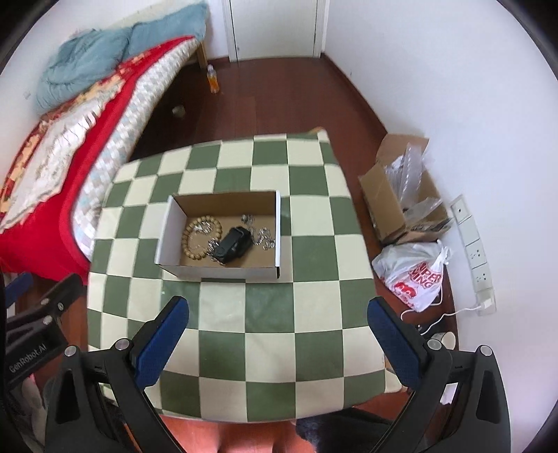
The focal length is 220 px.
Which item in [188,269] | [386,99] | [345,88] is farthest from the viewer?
[345,88]

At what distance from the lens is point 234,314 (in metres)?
0.31

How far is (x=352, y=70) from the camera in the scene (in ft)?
3.84

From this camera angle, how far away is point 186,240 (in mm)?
352

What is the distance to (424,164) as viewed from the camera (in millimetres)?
736

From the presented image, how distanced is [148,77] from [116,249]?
2.875 ft

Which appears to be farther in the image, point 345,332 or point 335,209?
point 335,209

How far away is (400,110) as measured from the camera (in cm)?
81.9

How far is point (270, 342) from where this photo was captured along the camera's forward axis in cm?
29.3

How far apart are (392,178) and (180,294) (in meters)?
0.87

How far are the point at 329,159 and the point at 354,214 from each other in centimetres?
13.6

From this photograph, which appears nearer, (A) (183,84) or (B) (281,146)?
(B) (281,146)

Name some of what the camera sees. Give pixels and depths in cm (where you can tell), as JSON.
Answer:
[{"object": "wooden bead bracelet", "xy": [194, 240]}, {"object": "open cardboard box", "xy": [218, 268], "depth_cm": 27.6}, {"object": "checkered desk", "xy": [265, 314], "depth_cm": 31.0}, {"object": "black case", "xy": [234, 244], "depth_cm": 30.4}]

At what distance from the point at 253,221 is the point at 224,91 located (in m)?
1.47

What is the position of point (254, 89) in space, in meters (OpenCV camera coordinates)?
(-0.165, -1.076, 1.300)

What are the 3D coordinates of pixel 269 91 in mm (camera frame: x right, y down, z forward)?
(-56, -1034, 1281)

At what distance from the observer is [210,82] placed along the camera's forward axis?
122.1 cm

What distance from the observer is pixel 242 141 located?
1.486 feet
